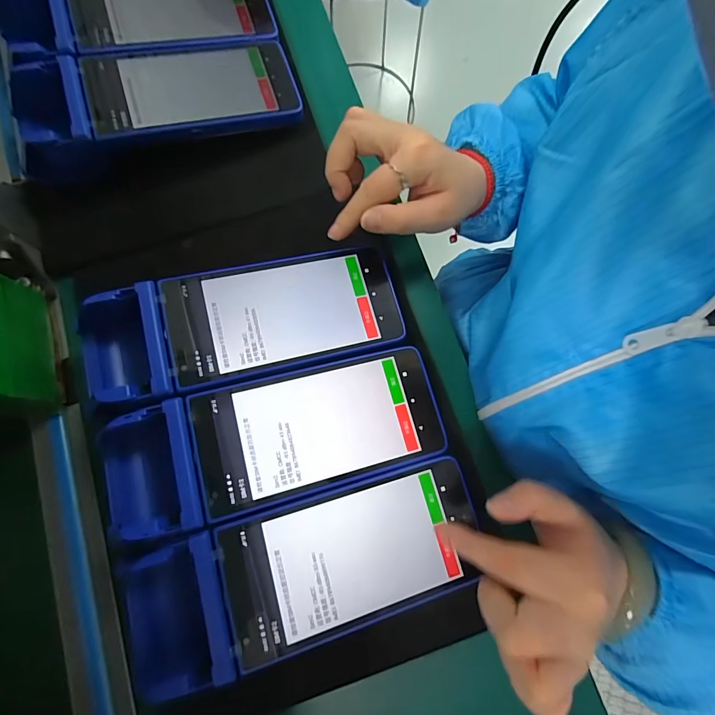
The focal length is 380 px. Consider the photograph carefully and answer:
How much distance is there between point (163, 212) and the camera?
312 millimetres

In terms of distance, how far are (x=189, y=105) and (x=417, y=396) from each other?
0.336 m

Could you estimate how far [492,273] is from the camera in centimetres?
38.0

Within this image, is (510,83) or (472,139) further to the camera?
(510,83)

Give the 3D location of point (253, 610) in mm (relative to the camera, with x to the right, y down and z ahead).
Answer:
(-60, 147, 222)

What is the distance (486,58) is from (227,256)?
2.494 m

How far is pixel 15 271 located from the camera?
0.305 m

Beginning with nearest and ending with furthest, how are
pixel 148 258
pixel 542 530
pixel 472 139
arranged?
1. pixel 542 530
2. pixel 472 139
3. pixel 148 258

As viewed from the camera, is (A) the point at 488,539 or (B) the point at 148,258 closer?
(A) the point at 488,539

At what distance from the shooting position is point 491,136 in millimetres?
290

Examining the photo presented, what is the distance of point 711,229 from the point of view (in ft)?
0.584

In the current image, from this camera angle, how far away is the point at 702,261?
0.182 meters

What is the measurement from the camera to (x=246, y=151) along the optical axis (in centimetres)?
32.6

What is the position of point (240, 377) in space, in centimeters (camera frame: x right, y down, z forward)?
(-7.8, 1.3, 25.5)

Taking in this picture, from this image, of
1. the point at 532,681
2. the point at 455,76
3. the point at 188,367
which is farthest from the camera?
the point at 455,76

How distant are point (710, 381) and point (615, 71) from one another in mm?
169

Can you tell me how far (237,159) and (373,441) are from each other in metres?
0.260

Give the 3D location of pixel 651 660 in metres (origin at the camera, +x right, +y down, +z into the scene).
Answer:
(0.172, 0.178, 0.225)

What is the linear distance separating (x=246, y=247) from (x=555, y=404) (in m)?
0.278

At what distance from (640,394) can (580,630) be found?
0.122 meters

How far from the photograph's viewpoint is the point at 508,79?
7.264 ft

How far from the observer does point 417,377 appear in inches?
10.84

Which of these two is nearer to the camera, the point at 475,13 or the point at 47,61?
the point at 47,61
